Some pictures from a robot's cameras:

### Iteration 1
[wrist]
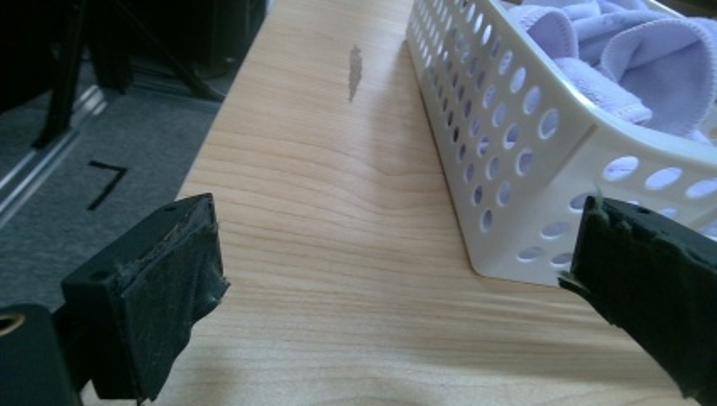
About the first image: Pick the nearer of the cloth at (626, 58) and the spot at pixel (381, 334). spot at pixel (381, 334)
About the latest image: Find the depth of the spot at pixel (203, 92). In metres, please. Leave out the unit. 1.355

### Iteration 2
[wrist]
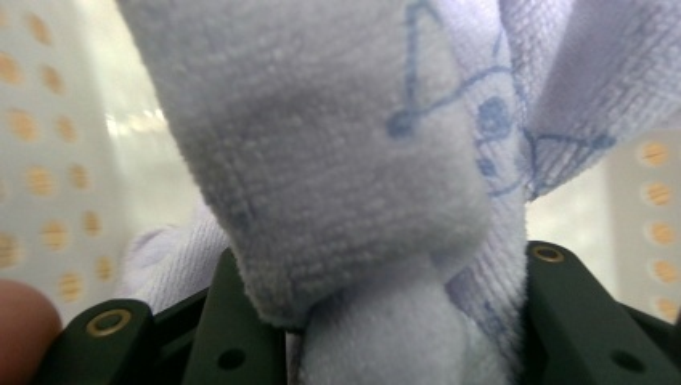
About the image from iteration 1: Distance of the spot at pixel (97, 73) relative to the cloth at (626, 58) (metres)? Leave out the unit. 1.504
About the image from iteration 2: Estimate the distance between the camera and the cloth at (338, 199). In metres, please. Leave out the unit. 0.053
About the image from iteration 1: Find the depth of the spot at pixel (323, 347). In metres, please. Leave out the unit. 0.117
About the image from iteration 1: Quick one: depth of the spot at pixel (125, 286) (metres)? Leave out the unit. 0.058
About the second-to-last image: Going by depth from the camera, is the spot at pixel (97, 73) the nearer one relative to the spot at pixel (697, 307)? No.
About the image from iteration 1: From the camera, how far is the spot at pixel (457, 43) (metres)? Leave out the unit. 0.198
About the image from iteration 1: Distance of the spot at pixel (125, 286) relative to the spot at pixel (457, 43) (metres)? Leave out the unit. 0.194
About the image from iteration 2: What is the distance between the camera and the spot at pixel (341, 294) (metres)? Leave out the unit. 0.057
